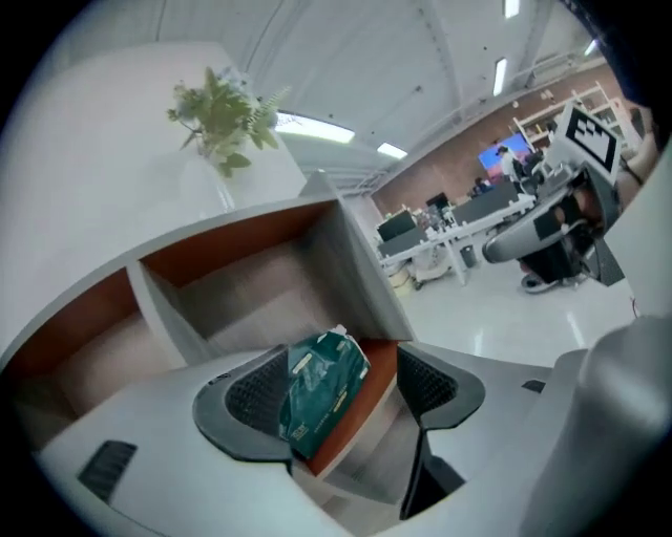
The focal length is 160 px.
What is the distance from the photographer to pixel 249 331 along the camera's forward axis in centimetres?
22.4

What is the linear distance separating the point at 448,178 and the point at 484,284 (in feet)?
10.540

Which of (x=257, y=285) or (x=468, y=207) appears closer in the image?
(x=257, y=285)

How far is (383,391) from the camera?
177 millimetres

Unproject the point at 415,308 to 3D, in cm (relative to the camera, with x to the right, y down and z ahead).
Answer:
(120.5, 60.6, 227.5)

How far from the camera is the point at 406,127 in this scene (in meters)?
2.492

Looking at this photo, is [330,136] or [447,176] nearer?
[330,136]

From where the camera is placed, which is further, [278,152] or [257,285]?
[278,152]

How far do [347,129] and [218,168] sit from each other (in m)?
2.043

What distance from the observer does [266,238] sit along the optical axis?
0.782ft

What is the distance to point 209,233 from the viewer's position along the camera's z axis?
0.132m

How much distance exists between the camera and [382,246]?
262.6 centimetres

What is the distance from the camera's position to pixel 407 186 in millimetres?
3994

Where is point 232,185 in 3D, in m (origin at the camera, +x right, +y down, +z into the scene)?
(-0.208, -0.169, 0.262)

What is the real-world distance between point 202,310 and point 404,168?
16.709ft

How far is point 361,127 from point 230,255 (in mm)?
3053

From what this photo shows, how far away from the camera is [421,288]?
2.685m
